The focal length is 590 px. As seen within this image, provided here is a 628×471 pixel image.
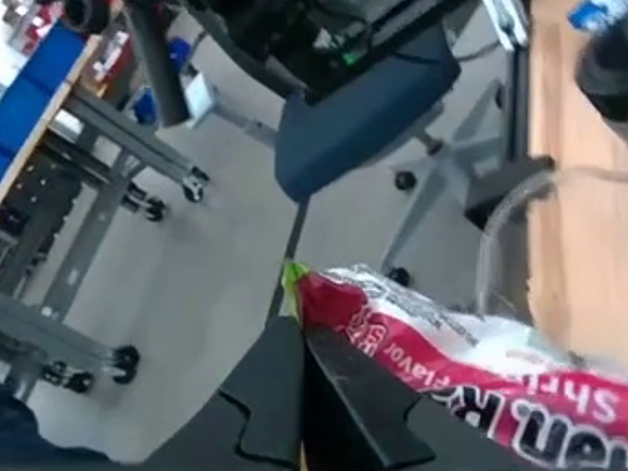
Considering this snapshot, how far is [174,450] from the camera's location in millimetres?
60

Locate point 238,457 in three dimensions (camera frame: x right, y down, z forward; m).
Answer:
(-0.008, 0.022, 0.059)

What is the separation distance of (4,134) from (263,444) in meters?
2.978

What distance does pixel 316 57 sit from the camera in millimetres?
677

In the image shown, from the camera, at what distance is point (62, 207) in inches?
130.64

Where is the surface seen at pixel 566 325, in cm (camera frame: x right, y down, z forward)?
(12.9, 4.7, 32.1)

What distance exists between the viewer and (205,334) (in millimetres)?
2433

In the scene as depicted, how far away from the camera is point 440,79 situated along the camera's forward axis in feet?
3.955

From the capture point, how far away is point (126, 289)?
11.153 ft

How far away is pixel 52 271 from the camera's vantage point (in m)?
3.203

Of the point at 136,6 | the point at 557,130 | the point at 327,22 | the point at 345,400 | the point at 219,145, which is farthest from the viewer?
the point at 219,145

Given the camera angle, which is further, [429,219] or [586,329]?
[429,219]

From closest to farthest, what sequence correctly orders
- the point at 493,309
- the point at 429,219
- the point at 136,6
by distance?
the point at 493,309 < the point at 136,6 < the point at 429,219

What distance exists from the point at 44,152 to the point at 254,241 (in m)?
1.550

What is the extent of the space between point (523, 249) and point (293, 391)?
32.1 cm

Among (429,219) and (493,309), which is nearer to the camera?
(493,309)

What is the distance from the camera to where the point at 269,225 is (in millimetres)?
2565

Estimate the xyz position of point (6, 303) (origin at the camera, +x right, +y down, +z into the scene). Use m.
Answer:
(-1.378, 0.307, 2.511)

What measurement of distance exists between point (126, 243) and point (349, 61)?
3412 mm

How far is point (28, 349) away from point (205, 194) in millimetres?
1252

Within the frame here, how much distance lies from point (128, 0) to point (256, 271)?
2.009 m

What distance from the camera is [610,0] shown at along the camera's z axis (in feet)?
1.195

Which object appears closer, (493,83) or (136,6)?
(136,6)
